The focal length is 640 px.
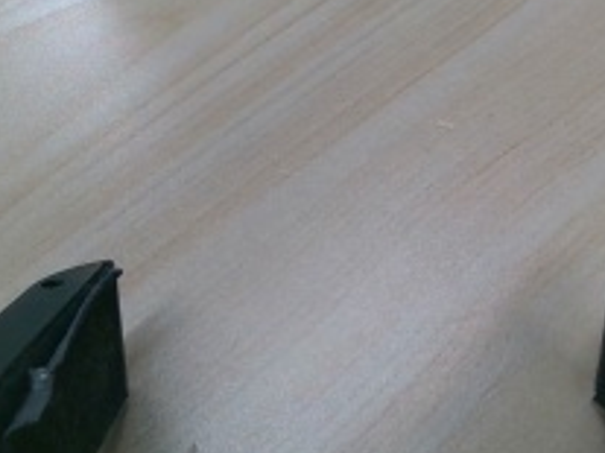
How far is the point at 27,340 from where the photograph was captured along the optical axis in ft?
0.229

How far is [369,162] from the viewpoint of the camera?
5.19 inches

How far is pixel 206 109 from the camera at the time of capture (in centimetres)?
13.8

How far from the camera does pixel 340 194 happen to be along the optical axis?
5.04 inches

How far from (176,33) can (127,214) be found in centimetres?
4.9

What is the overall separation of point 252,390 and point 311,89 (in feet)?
0.222

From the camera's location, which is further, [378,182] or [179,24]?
[179,24]

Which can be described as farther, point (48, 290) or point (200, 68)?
point (200, 68)

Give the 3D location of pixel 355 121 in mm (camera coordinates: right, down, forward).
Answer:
(11, -22, 137)

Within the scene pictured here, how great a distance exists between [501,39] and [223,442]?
0.358 feet

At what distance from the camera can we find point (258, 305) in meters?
0.116

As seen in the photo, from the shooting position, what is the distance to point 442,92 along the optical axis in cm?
14.1

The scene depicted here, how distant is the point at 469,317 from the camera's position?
0.116 metres

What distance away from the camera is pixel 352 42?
148 millimetres

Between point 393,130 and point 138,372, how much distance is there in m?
0.071

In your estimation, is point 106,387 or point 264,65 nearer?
point 106,387

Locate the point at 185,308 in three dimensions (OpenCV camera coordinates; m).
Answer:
(-0.021, 0.015, 0.116)

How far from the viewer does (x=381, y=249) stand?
122 mm

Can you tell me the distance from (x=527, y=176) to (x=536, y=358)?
0.127 feet

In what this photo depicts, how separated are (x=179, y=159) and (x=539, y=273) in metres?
0.075

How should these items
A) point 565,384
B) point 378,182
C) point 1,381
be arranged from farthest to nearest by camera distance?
1. point 378,182
2. point 565,384
3. point 1,381

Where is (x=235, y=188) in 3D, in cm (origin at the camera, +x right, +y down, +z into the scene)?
(-1.4, -0.8, 12.8)

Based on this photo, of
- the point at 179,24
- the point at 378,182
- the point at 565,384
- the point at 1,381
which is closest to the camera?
the point at 1,381
